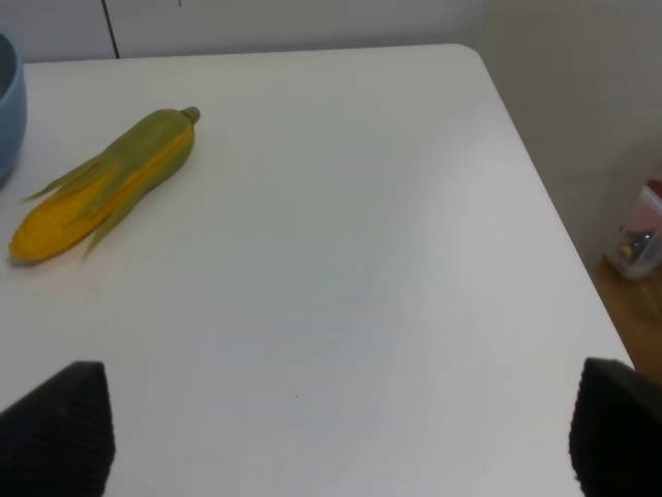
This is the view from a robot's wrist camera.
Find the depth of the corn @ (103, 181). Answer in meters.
0.487 meters
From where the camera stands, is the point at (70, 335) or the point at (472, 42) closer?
the point at (70, 335)
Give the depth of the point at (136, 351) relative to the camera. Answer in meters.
0.431 meters
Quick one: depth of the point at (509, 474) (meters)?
0.375 meters
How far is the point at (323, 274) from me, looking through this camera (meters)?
0.479 meters
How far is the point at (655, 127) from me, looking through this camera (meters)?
0.872 meters
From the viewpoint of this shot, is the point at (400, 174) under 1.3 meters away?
yes
